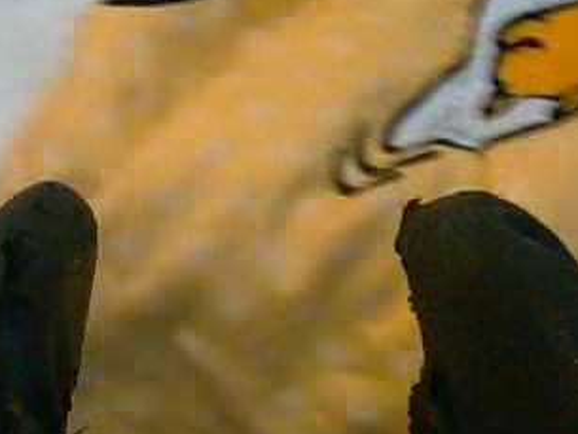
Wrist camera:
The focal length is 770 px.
Relative to point (33, 232), point (169, 65) is further back by 0.271 metres.
The scene depth at point (277, 412) is 0.328 metres.
Given point (313, 35) and point (177, 209), the farther one from the lens is point (313, 35).
Point (220, 397) is at a depth of 0.331 metres.
The estimated depth of point (353, 332) from the camera is 0.315 metres.
